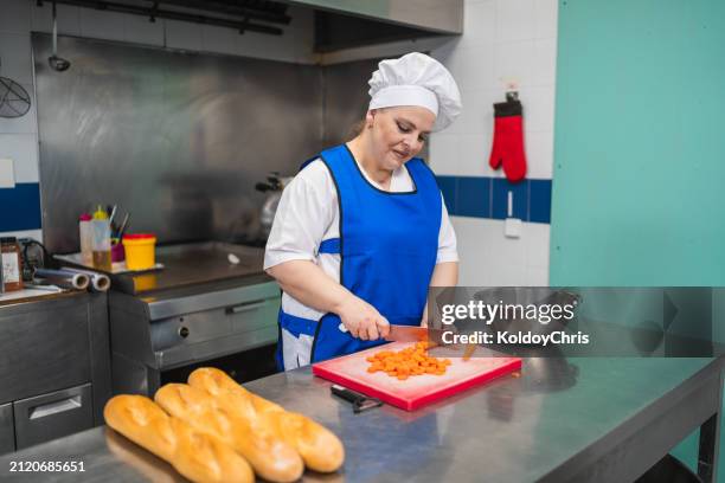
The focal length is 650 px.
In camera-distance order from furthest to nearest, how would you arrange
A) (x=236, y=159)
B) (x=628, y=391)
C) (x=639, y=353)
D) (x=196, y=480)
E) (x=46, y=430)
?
(x=236, y=159) → (x=46, y=430) → (x=639, y=353) → (x=628, y=391) → (x=196, y=480)

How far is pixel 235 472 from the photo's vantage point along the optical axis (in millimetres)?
1062

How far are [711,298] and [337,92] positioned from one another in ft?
8.16

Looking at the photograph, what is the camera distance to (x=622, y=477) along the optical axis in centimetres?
149

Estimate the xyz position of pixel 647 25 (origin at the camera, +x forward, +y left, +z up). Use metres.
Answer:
(2.78, -1.21, 0.92)

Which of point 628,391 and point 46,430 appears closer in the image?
point 628,391

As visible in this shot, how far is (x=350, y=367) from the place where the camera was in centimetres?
166

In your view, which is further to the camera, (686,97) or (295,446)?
(686,97)

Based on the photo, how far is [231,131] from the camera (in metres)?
3.76

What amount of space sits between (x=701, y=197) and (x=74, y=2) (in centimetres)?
287

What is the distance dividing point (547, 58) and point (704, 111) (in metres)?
0.77

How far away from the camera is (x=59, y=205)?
3.08 m

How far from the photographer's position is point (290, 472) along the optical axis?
1087 mm

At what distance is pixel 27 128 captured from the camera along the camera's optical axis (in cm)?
294

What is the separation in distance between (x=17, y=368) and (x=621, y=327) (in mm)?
2186

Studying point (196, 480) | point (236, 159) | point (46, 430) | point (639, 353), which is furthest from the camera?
point (236, 159)

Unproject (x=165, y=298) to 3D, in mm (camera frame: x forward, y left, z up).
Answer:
(2596, 784, -228)

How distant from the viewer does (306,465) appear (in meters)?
1.15

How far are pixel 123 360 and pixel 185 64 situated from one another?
1.63m

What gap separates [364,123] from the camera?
2.09 m

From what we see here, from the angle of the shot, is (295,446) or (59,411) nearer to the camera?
(295,446)

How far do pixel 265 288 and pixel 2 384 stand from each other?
1.09 metres

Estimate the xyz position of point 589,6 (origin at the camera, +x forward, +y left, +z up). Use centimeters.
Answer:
(295, -102, 106)
